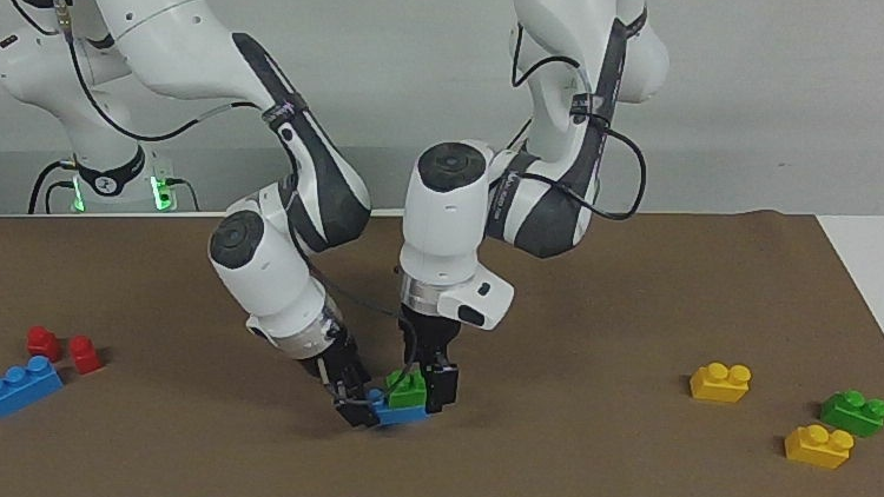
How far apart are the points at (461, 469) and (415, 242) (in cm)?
34.8
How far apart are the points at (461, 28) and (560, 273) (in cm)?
79.3
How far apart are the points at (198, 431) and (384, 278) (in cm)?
39.2
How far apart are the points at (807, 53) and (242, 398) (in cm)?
167.2
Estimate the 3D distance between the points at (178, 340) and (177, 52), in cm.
44.1
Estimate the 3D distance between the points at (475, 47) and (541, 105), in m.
0.55
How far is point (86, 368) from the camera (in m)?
1.04
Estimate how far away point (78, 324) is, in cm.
109.7
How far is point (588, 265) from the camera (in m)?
1.18
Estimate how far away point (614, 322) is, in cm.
110.6
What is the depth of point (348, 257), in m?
1.19
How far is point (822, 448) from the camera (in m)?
0.96
